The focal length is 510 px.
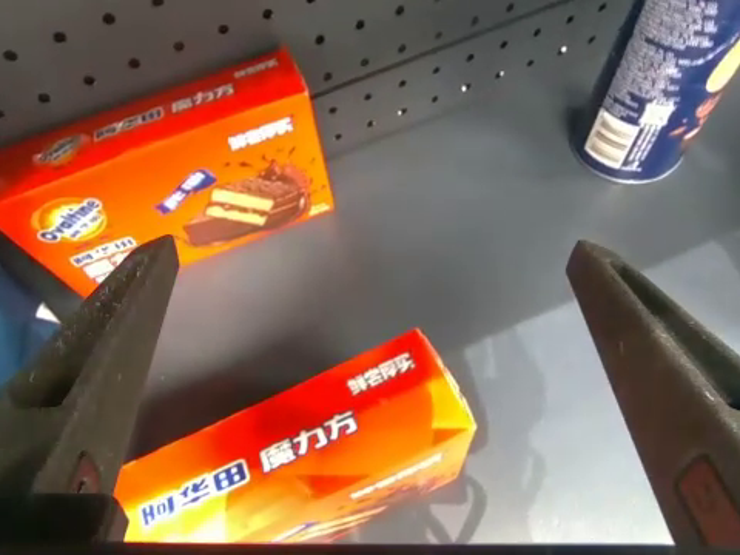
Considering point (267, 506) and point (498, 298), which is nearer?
point (267, 506)

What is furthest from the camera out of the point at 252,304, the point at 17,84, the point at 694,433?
the point at 252,304

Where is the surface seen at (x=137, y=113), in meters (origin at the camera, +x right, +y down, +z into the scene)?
(-0.118, -0.084, 0.252)

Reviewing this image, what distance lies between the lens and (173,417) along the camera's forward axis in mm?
270

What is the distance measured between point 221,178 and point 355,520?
0.604 ft

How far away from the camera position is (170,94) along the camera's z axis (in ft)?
0.843

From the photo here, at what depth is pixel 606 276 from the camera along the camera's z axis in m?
0.110

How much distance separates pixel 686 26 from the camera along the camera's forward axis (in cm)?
24.0

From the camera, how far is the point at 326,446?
0.159 m

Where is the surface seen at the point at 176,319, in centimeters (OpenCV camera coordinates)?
(-11.7, 2.6, 30.1)

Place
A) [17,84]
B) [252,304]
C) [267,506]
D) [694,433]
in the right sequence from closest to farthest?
[694,433]
[267,506]
[17,84]
[252,304]

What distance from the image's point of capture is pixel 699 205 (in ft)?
1.059

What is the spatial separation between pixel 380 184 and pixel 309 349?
124 mm

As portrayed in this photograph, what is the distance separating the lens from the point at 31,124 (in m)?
0.250

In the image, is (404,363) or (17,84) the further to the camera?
(17,84)

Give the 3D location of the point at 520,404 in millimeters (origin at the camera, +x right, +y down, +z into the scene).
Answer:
(76, 65, 265)

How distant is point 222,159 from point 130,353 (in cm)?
19.1

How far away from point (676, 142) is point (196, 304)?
29.1cm

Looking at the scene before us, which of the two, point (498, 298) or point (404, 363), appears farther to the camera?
point (498, 298)

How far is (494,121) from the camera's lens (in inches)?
14.33

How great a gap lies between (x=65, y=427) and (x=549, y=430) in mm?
236

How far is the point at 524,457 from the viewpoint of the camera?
0.826ft

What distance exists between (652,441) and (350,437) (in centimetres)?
8.9
